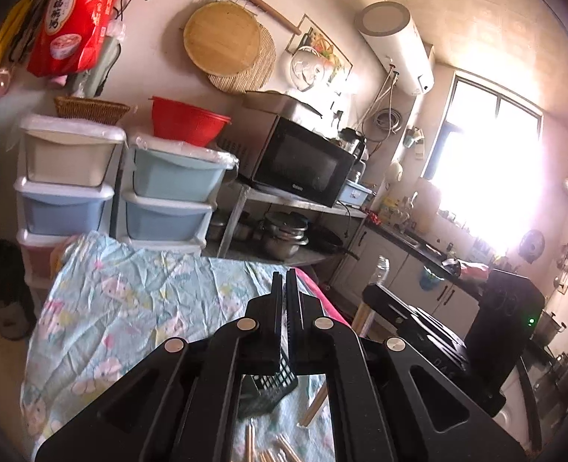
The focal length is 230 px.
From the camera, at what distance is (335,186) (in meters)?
0.95

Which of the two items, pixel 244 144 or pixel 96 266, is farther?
pixel 244 144

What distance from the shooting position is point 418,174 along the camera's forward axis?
6.082ft

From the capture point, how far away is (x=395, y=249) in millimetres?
1530

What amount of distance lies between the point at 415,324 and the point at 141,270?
57.2 centimetres

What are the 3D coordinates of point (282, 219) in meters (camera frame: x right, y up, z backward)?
(-0.008, 0.061, -1.203)

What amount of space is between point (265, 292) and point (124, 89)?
0.89m

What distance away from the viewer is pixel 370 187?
1569 mm

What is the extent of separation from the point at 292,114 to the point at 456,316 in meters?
1.62

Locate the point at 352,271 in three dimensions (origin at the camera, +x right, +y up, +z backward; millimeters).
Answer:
(546, -326, -1748)

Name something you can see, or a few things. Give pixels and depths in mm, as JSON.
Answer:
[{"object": "round wooden board", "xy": [221, 38], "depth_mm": 671}]

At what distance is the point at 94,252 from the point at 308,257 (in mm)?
1166

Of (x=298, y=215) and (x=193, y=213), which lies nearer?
(x=193, y=213)

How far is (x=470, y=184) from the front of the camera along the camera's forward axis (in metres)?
1.63

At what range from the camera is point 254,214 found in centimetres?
132.1

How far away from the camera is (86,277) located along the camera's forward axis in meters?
0.36

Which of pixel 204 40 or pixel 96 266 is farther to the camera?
pixel 204 40

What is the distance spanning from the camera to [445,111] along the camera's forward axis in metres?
1.67
